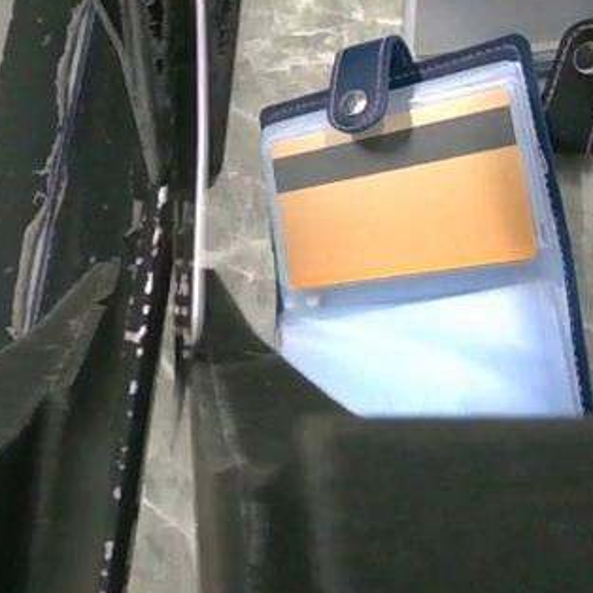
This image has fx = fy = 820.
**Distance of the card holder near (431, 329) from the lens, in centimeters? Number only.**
26.3

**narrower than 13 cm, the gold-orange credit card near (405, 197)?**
yes

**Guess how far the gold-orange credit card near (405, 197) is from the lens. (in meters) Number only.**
0.274

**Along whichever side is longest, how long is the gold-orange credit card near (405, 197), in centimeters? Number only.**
8.5

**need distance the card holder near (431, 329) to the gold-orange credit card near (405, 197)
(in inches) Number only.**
1.7

